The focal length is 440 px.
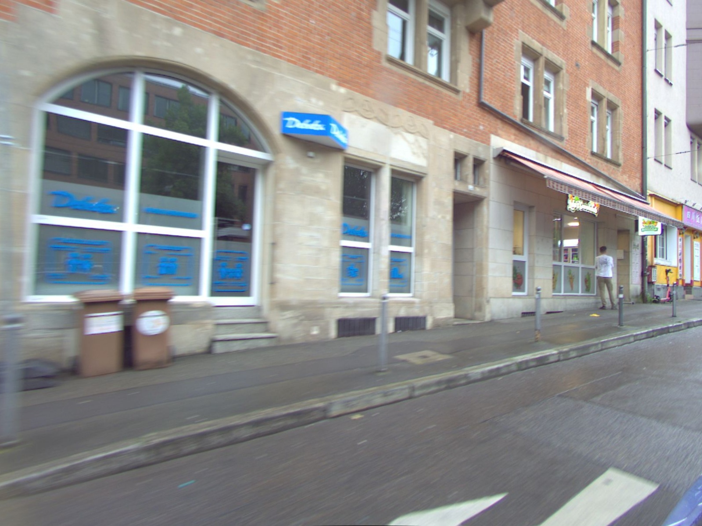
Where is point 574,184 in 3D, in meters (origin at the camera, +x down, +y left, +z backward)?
(-1.69, -5.02, -9.60)

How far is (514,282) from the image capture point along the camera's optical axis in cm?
1084

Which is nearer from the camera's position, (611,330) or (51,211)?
(51,211)

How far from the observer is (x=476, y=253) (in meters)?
10.0

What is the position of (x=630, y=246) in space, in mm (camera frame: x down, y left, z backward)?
(-565, -9726, -14804)

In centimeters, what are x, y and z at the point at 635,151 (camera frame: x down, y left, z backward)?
(-378, -1005, -1495)

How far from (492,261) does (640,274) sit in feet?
28.3

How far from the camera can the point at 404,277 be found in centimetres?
871

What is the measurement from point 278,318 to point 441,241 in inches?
156

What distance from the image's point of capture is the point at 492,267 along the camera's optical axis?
9944 mm

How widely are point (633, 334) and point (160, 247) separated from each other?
28.7ft

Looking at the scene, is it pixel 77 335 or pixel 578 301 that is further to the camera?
pixel 578 301

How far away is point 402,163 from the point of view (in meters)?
8.29

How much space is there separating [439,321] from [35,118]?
7052 millimetres

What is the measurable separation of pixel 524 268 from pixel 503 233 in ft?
5.18

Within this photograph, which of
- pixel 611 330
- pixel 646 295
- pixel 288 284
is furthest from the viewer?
pixel 646 295

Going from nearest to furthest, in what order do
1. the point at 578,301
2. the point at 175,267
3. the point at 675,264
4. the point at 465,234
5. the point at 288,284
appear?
the point at 175,267 < the point at 288,284 < the point at 465,234 < the point at 578,301 < the point at 675,264

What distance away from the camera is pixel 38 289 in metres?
5.22

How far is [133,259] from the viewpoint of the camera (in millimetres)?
5809

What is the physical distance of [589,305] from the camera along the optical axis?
12.6 m

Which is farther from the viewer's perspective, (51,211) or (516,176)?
(516,176)

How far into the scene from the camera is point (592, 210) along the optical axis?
42.7 ft

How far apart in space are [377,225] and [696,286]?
707 inches
